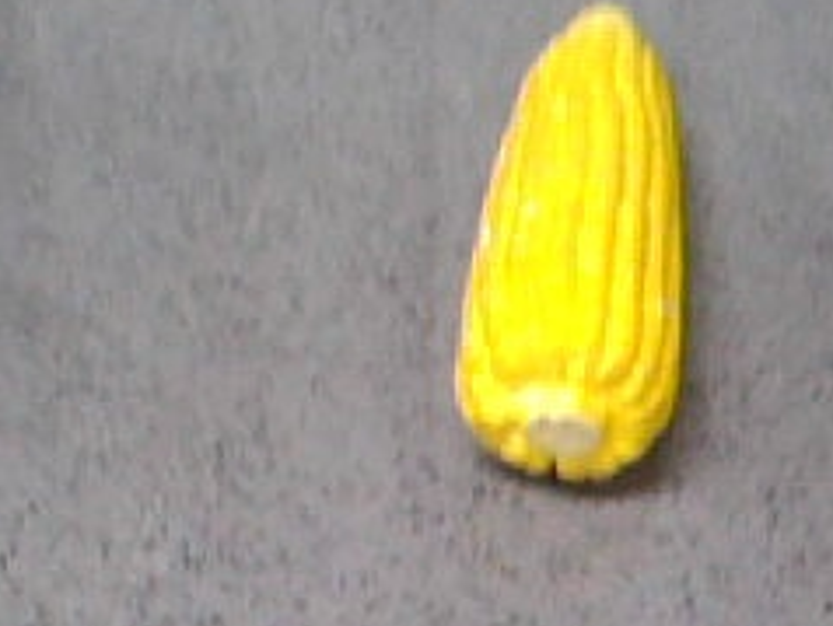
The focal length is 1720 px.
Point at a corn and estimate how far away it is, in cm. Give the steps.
Pixel: (568, 365)
Endpoints: (479, 228), (684, 252)
Size in the image = √((684 − 479)² + (252 − 228)²) = 206 px
Actual size ≈ 5.0 cm
Distance from the camera = focal length × actual size / size in the image = 1720 × 5.0 / 206 = 41.7 cm
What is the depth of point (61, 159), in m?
0.50
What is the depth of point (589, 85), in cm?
45.5
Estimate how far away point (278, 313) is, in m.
0.45
